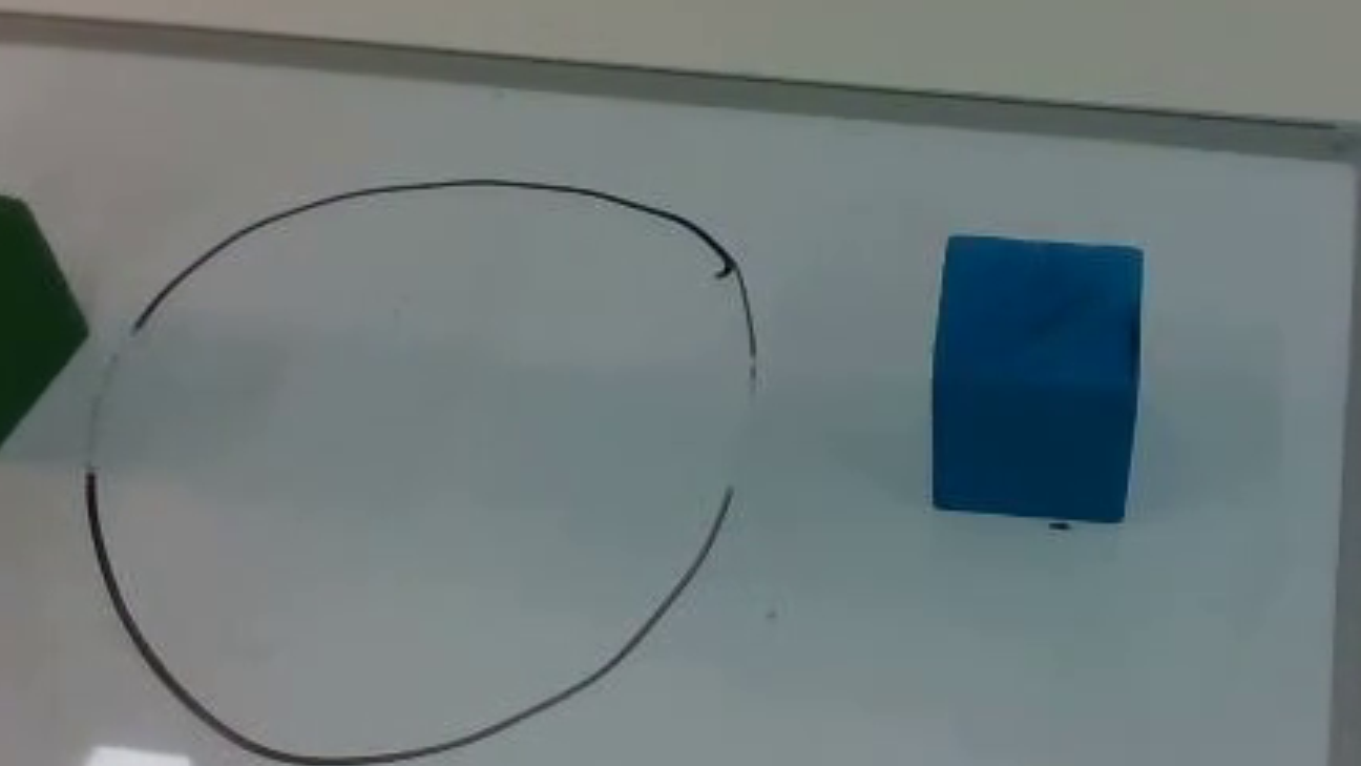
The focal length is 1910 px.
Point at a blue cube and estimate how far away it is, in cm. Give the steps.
Location: (1038, 326)
Edge pixels: (1027, 514), (1044, 243)
Size in the image = sqrt((1044 - 1027)^2 + (514 - 243)^2) = 272 px
Real size ≈ 6.7 cm
Distance from the camera = focal length * real size / size in the image = 1910 * 6.7 / 272 = 47.0 cm
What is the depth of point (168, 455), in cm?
50.9
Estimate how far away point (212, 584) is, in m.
0.479
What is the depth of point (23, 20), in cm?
64.2
